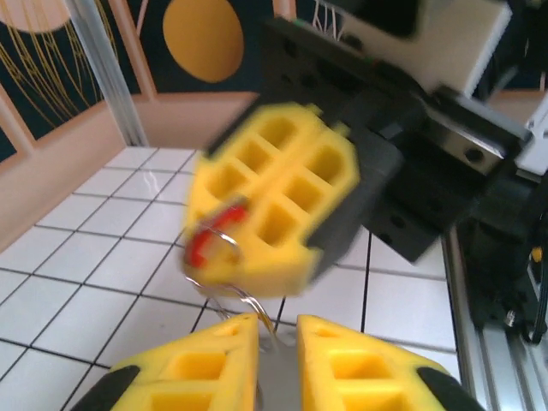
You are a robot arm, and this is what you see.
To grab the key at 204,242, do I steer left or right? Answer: Should be left.
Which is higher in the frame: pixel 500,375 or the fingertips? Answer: In the frame, the fingertips appear higher than pixel 500,375.
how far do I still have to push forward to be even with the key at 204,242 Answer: About 0.013 metres, forward only.
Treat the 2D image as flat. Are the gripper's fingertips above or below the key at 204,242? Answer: In the 2D image, the gripper's fingertips are below the key at 204,242.
